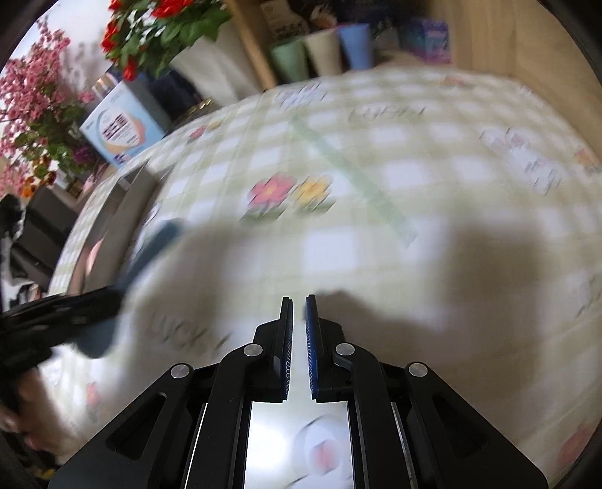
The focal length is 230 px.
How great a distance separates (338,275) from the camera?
0.14 metres

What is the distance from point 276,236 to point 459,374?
155mm

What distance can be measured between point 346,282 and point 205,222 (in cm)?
14.7

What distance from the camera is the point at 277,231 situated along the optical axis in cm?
17.7

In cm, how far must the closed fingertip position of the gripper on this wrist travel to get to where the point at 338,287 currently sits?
3.0

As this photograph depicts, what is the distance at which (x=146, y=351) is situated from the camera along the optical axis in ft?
0.52

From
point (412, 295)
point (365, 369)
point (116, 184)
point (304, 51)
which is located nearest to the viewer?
point (365, 369)

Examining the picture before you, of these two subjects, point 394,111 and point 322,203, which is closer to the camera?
point 322,203

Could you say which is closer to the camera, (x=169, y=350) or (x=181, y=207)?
(x=169, y=350)

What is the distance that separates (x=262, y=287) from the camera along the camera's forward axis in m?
0.16

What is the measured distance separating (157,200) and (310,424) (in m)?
0.32

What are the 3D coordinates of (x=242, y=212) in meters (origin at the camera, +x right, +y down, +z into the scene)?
(-0.048, -0.033, 0.201)

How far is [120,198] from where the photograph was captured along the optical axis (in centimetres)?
30.7

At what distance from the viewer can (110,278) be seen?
0.22m

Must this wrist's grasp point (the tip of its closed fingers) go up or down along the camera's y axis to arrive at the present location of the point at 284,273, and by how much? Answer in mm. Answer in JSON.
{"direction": "up", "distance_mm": 21}

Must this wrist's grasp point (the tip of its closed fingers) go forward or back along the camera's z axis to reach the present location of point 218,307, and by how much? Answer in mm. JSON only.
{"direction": "forward", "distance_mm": 30}

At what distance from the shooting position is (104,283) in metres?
0.20

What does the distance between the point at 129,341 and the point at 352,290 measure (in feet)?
0.69

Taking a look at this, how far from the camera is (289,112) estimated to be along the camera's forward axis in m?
0.28

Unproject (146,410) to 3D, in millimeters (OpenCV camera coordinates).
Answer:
(-45, 48, 46)

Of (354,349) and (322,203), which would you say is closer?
(354,349)

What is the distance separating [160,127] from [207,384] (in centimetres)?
68.3

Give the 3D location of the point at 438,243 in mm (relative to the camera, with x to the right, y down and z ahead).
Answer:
(92, -4, 131)

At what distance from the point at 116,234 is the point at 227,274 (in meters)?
0.19

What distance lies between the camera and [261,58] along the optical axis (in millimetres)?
301

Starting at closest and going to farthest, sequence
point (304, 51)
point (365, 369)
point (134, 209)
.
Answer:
point (365, 369) < point (134, 209) < point (304, 51)

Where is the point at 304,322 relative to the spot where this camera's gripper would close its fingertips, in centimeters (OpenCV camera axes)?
(0.3, 0.7, 0.6)
